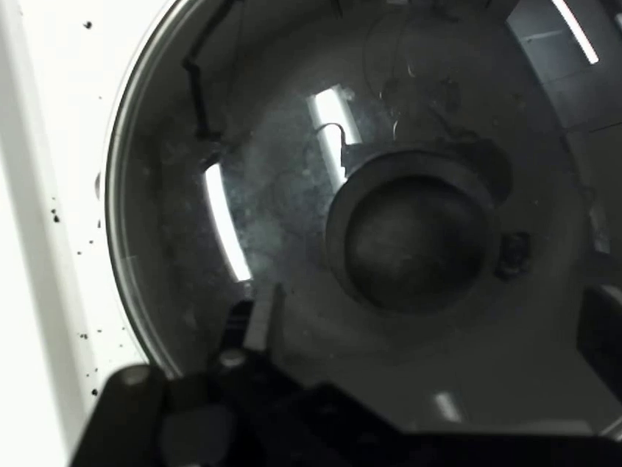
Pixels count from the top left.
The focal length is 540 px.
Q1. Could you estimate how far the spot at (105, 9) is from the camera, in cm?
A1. ~34.6 cm

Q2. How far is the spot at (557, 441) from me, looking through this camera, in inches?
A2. ~3.7 in

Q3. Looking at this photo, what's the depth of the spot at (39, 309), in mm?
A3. ~355 mm

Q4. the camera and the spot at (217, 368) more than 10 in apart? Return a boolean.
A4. false

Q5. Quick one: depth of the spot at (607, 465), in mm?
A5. ~88 mm

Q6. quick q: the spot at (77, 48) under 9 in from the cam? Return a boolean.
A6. false

